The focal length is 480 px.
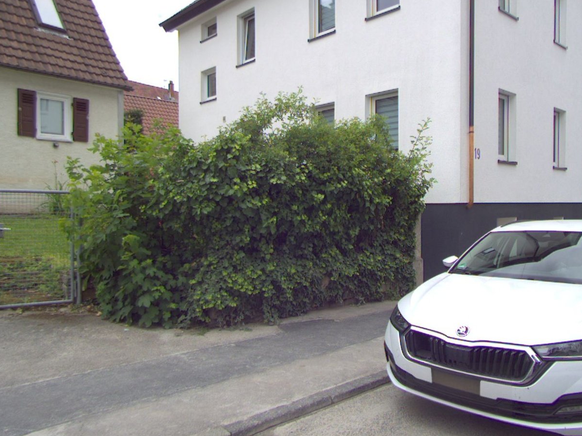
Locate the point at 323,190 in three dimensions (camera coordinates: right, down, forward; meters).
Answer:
(0.44, -0.35, 6.43)

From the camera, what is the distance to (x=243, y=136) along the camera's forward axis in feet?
18.1

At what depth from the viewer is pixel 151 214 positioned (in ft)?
19.1

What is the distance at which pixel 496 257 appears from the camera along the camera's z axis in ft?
17.9

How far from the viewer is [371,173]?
24.6 feet

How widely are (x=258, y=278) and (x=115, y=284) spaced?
5.79ft

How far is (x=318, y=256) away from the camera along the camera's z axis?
6.83m

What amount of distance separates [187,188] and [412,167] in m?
4.19

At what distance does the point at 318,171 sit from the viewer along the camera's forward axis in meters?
6.59

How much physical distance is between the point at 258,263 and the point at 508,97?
290 inches

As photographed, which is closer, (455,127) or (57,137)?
(455,127)

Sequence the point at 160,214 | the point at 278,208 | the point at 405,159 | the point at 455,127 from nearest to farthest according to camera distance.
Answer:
the point at 160,214 < the point at 278,208 < the point at 405,159 < the point at 455,127

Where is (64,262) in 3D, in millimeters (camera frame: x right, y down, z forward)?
(-3401, 646, 7108)

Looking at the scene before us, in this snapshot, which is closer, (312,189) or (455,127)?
(312,189)

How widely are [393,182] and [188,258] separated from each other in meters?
3.54

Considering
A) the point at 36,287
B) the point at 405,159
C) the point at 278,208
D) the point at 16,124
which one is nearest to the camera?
the point at 278,208

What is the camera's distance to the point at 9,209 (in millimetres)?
11532

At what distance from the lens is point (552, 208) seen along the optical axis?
1205 centimetres

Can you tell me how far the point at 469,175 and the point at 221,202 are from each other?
546 cm

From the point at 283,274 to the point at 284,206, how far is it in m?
0.85

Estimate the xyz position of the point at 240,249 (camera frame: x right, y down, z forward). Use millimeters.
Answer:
(-651, 389, 6127)

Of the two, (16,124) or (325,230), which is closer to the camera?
(325,230)

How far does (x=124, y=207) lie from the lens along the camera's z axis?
6202mm
